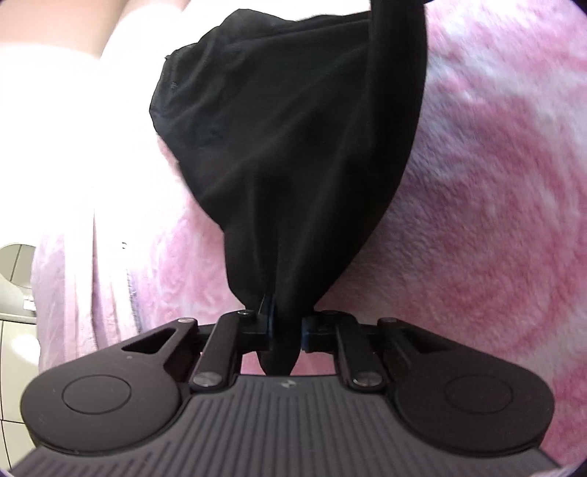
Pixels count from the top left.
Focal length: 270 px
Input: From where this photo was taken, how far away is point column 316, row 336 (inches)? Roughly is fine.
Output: around 4 in
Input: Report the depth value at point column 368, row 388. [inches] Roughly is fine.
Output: around 2 in
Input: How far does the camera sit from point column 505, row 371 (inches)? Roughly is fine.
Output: around 2 in
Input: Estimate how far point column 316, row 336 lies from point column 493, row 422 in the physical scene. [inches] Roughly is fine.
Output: around 3 in
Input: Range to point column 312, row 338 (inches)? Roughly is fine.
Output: around 4 in
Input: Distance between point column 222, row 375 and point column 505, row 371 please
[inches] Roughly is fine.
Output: around 3 in
